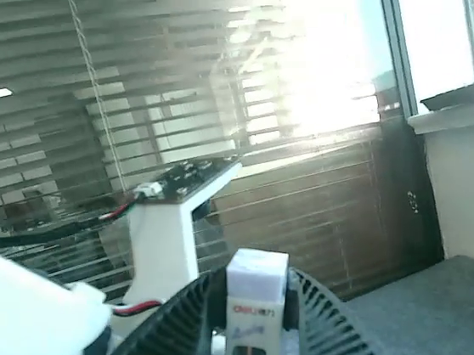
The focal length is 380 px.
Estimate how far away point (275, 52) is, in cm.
63.9
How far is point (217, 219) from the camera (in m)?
0.64
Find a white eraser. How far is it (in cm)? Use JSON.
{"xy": [255, 323], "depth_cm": 11.3}
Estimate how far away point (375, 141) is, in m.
0.70
